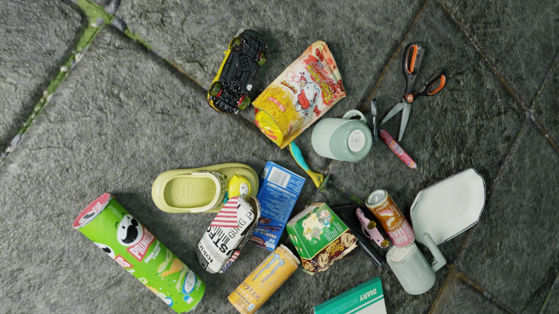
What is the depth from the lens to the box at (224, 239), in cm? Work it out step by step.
Opposite edges: (252, 196), (205, 269)
Actual span across the view ≈ 15.3 cm
Span in the image = sqrt((252 - 205)^2 + (269 - 196)^2) = 87 px
Focal length ≈ 440 px
Depth = focal length * actual span / span in the image = 440 * 15.3 / 87 = 77.4 cm
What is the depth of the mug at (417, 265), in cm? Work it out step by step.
Opposite edges: (394, 245), (424, 293)
Actual span across the view ≈ 13.3 cm
Span in the image = sqrt((424 - 394)^2 + (293 - 245)^2) = 57 px
Depth = focal length * actual span / span in the image = 440 * 13.3 / 57 = 102.7 cm
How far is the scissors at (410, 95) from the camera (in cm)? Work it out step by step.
Opposite edges: (446, 79), (397, 140)
Actual span across the view ≈ 17.8 cm
Span in the image = sqrt((446 - 397)^2 + (140 - 79)^2) = 78 px
Depth = focal length * actual span / span in the image = 440 * 17.8 / 78 = 100.4 cm
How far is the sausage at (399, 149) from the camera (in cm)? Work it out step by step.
Opposite edges: (379, 129), (415, 168)
Actual span across the view ≈ 12.2 cm
Span in the image = sqrt((415 - 379)^2 + (168 - 129)^2) = 53 px
Depth = focal length * actual span / span in the image = 440 * 12.2 / 53 = 101.3 cm
